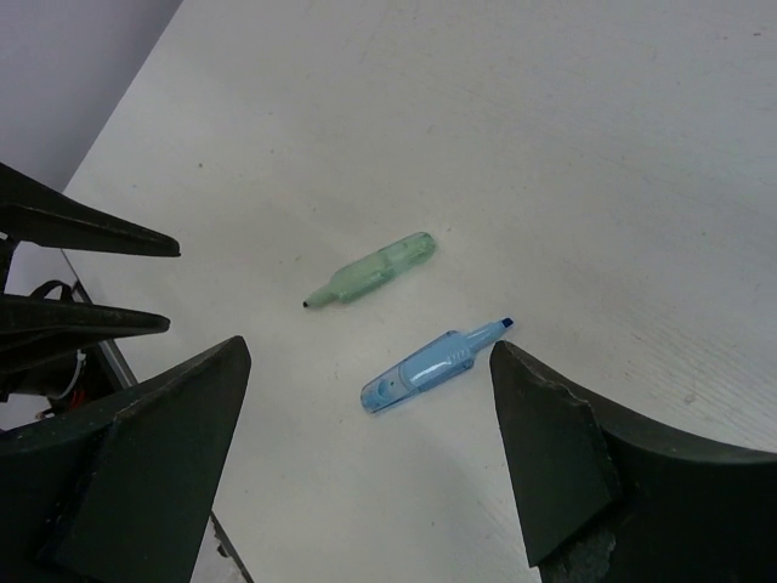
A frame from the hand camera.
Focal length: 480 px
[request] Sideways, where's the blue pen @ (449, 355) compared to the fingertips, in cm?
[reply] Approximately 4 centimeters right.
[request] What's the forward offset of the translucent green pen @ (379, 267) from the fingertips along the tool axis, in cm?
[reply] Looks like 17 centimeters.
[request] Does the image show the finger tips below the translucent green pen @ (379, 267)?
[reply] Yes.
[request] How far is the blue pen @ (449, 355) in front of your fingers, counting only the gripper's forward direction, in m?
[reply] Estimated 0.08 meters.
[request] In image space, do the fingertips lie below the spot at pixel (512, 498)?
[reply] No.
